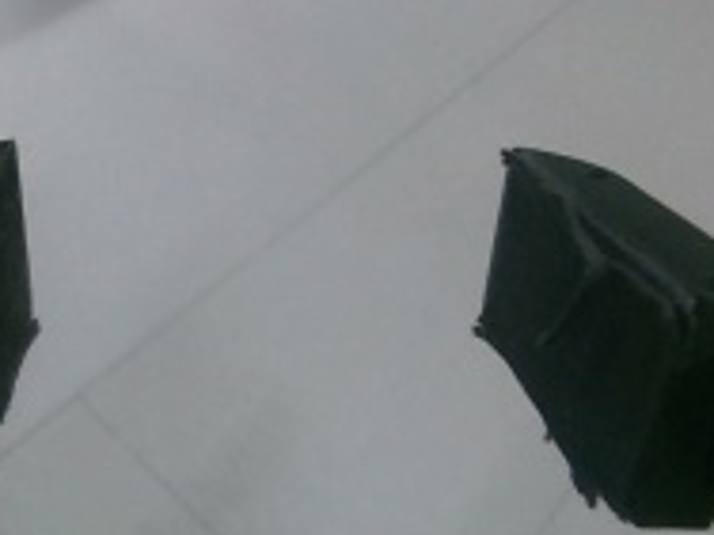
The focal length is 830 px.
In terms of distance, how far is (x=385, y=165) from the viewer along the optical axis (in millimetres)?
242

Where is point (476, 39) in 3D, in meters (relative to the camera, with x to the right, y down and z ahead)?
(0.038, -0.076, 0.289)

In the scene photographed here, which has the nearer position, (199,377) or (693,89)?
(199,377)

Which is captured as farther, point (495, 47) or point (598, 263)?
point (495, 47)

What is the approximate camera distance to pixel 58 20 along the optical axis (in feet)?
0.797

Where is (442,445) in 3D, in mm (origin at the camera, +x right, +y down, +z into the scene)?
(18, 41, 193)

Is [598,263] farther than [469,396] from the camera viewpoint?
No

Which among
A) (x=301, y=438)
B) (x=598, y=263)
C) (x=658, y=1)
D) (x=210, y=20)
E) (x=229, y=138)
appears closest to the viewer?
(x=598, y=263)

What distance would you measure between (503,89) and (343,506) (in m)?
0.154

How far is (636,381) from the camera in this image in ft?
0.295

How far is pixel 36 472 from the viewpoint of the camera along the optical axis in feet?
0.529

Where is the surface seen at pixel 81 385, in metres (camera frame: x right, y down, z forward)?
(-0.061, 0.026, 0.175)

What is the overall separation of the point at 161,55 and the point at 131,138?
0.037 metres

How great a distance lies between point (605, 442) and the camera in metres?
0.095

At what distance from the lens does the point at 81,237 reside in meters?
0.199

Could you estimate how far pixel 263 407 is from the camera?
0.609 feet

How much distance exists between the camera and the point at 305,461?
0.181 meters

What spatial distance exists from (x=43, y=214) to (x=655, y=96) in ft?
0.664

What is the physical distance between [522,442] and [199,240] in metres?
0.091

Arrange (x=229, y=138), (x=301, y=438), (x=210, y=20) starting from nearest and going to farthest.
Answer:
1. (x=301, y=438)
2. (x=229, y=138)
3. (x=210, y=20)

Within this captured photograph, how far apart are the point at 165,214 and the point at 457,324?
79 mm

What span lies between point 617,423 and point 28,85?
0.191 meters

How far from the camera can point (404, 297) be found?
8.45 inches
